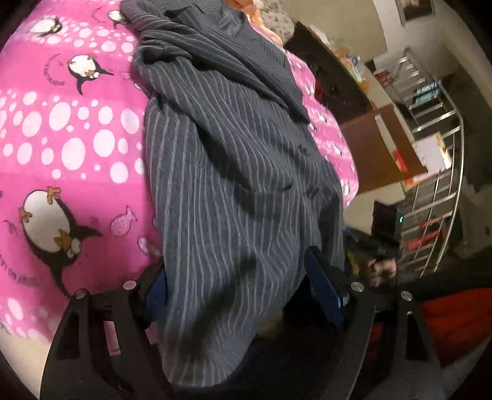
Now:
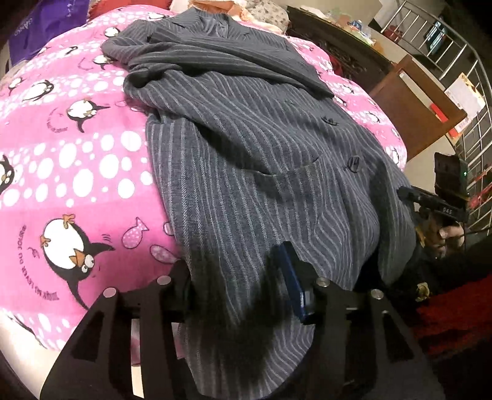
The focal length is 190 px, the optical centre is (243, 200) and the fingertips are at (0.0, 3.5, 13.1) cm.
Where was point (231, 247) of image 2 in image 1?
[211, 249]
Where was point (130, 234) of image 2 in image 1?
[118, 221]
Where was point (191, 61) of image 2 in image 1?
[204, 56]
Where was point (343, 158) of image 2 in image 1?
[305, 185]
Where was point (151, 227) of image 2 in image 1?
[140, 218]
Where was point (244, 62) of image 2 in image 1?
[247, 72]
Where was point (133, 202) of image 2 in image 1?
[124, 189]
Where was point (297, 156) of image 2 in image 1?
[275, 179]
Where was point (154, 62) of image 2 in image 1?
[171, 43]
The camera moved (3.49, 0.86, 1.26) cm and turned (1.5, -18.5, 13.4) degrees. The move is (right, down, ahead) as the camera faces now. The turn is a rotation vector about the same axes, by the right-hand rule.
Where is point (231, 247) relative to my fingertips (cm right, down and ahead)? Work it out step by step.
Same point in image 1: (211, 249)
Lens distortion: small
Corrected for the turn = (211, 249) rotated by (-1.5, 18.5, -13.4) degrees = (285, 254)
Parallax in x = 285 - 231 = 54 px
Pixels from centre = 285 - 243 = 42 px
Depth = (focal length × move right - pixels from centre × move ahead) / parallax = (190 × 3.49 - 42 × 1.26) / 54 = (663.1 - 52.92) / 54 = 610.18 / 54 = 11.3 cm
Right of the camera = (x - centre x) × depth / focal length = (231 - 243) × 11.3 / 190 = -0.7 cm
Down from the camera = (y - centre y) × depth / focal length = (247 - 200) × 11.3 / 190 = 2.8 cm
From the fingertips = (right, down, depth) - fingertips = (-0.7, 2.8, 11.3) - (0.0, 3.5, 13.1) = (-0.7, -0.7, -1.8) cm
Between the fingers? maybe
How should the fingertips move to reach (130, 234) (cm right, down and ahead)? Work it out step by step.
Same point in image 1: (118, 221)
Lens distortion: large, but it mostly cancels out here
Corrected for the turn = (118, 221) rotated by (-1.5, 18.5, -13.4) degrees = (199, 241)
Parallax in x = 199 - 130 = 69 px
Pixels from centre = 199 - 243 = -44 px
Depth = (focal length × move right - pixels from centre × move ahead) / parallax = (190 × 3.49 - (-44) × 1.26) / 69 = (663.1 - (-55.44)) / 69 = 718.54 / 69 = 10.4 cm
Right of the camera ≈ -7.2 cm
Down from the camera ≈ 2.1 cm
From the fingertips = (right, down, depth) - fingertips = (-7.2, 2.1, 10.4) - (0.0, 3.5, 13.1) = (-7.2, -1.4, -2.7) cm
Between the fingers? no
